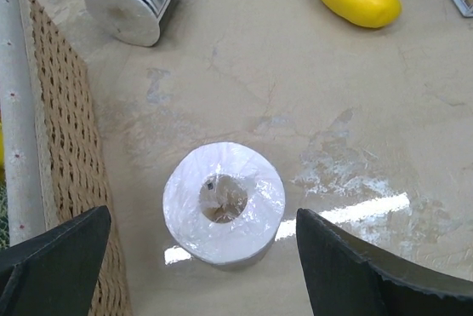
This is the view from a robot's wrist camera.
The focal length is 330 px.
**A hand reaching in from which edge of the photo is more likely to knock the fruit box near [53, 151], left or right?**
Left

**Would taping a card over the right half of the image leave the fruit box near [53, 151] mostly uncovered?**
Yes

